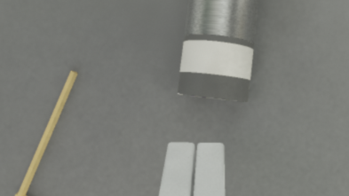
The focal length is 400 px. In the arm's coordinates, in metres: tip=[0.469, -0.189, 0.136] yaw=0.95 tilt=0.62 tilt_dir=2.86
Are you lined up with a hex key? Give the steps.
Hex key: at (40, 153)
Where the gripper would land if it went straight down: (220, 151)
Offset right in the picture ≈ -0.098 m
Offset up in the picture ≈ -0.004 m
Picture right, in the arm's axes = (cos(yaw), sin(yaw)) = (cos(0.95), sin(0.95)) = (0.582, 0.813)
Picture up, in the arm's axes = (-sin(yaw), cos(yaw)) = (-0.813, 0.582)
Move = offset right × picture right + offset up × picture up = -0.098 × (0.582, 0.813) + (-0.004) × (-0.813, 0.582) = (-0.054, -0.082) m
Target = tip + move = (0.469, -0.189) + (-0.054, -0.082) = (0.415, -0.271) m
Distance to move = √((-0.054)² + (-0.082)²) = 0.098 m
Lined up (within 0.02 m)? 0.098 ≥ 0.02, so no
